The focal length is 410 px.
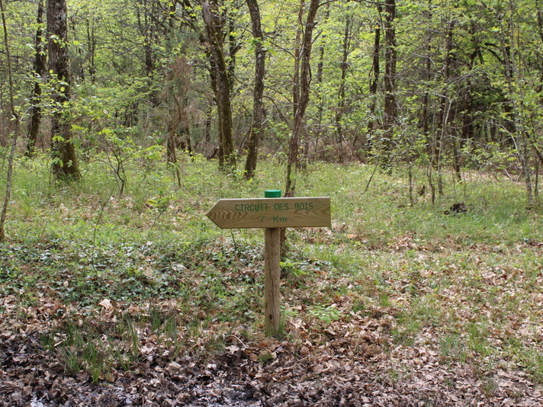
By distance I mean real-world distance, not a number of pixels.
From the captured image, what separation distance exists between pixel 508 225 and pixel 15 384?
29.5 ft

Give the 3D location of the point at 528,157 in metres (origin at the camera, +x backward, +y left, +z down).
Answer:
(-10.88, -6.89, -1.24)

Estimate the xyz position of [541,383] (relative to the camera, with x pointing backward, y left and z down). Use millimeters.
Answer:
(-3478, -2309, 1544)

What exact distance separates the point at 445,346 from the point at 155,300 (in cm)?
320

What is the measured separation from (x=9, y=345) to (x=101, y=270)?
1504 millimetres

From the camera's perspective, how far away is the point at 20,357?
3.72 metres

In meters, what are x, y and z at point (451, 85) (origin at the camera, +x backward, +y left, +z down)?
(-10.24, -4.52, -2.95)

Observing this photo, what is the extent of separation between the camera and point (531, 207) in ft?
33.0

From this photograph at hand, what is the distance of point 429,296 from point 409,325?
0.97m

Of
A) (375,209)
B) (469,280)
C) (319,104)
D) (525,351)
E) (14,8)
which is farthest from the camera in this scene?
(319,104)

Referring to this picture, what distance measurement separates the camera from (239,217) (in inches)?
154

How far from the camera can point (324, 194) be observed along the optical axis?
11.0m

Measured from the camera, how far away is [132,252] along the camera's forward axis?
587 cm

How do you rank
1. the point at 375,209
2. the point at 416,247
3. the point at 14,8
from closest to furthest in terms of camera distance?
the point at 416,247
the point at 375,209
the point at 14,8

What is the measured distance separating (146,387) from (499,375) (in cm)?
306

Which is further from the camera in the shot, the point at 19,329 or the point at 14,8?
the point at 14,8

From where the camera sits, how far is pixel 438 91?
36.4 ft

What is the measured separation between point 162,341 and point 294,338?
1.32 metres

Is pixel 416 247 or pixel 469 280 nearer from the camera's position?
pixel 469 280

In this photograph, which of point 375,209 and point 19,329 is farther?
point 375,209

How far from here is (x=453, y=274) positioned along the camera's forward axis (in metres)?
6.07

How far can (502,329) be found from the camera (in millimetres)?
4389

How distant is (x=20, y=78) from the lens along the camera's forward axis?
6752 mm
